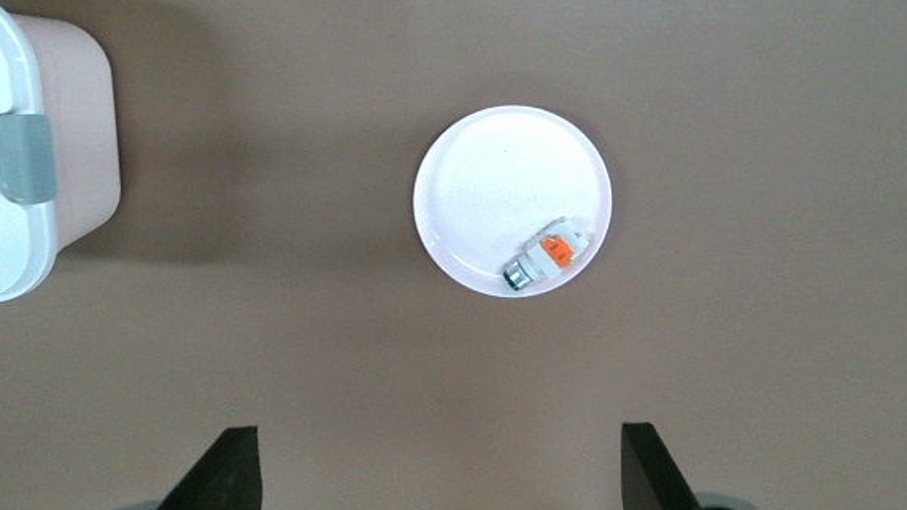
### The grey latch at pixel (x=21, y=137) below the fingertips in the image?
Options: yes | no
no

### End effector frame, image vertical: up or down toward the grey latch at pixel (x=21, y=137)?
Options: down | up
up

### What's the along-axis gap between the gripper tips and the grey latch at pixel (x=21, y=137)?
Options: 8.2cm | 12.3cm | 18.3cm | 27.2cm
27.2cm

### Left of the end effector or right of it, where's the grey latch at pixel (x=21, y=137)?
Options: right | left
left

